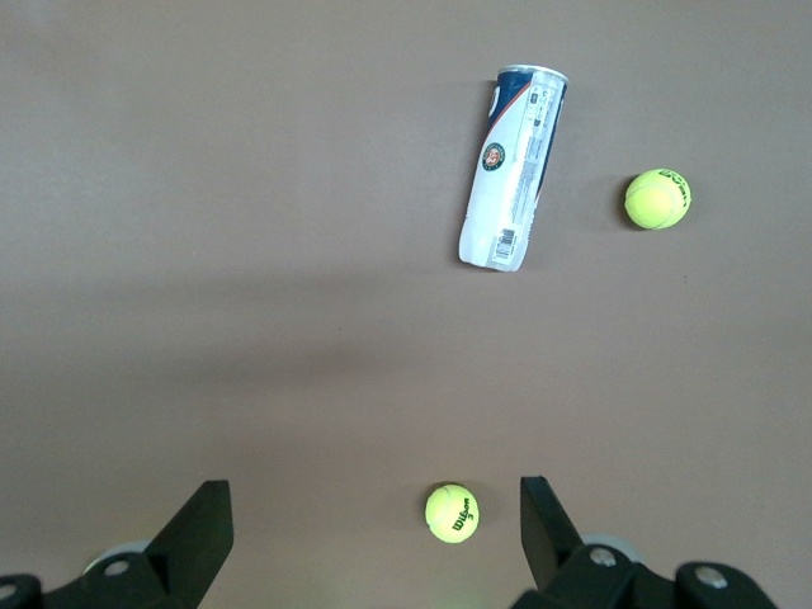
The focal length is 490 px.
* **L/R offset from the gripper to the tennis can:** Right by 12.5 centimetres.
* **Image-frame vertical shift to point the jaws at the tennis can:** Up.
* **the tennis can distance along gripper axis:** 37.3 centimetres.
